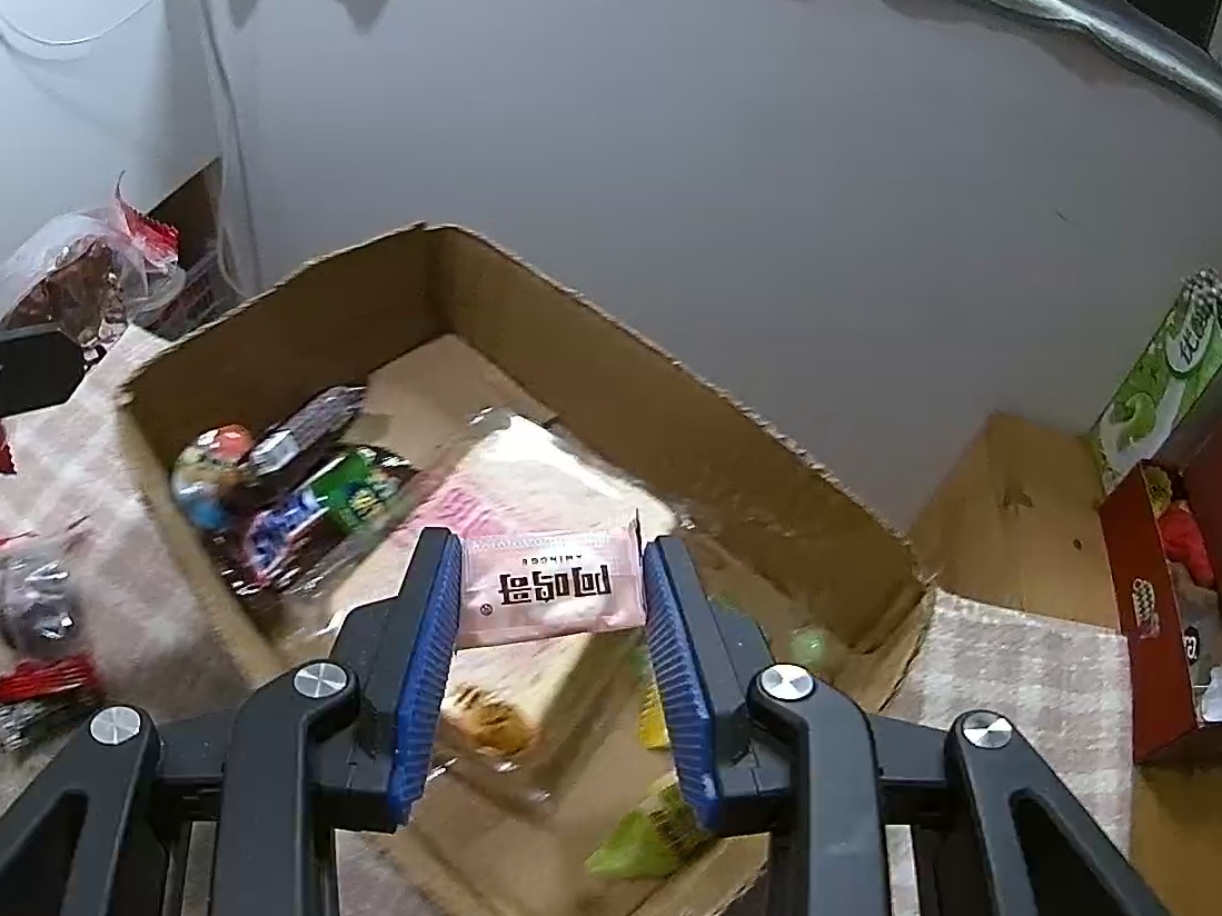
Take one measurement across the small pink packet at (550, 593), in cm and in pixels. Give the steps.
Real size: about 1.9 cm
Endpoints: (543, 533), (556, 636)
Apparent size = sqrt((556 - 543)^2 + (636 - 533)^2) = 104 px
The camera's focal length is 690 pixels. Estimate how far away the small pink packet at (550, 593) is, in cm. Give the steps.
Depth = focal length * real size / apparent size = 690 * 1.9 / 104 = 12.6 cm
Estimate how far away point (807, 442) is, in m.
0.764
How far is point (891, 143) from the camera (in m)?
0.512
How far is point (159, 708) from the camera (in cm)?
19.8
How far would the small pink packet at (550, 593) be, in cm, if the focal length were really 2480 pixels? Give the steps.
Depth = focal length * real size / apparent size = 2480 * 1.9 / 104 = 45.3 cm
